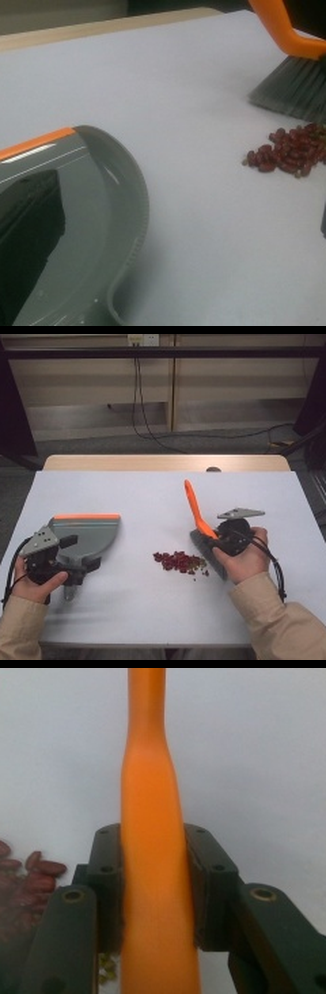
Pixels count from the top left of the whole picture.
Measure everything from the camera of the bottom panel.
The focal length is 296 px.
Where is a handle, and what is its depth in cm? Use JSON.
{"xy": [148, 770], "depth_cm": 9.7}
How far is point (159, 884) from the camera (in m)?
0.084
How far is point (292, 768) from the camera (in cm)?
19.3
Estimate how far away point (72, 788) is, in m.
0.200
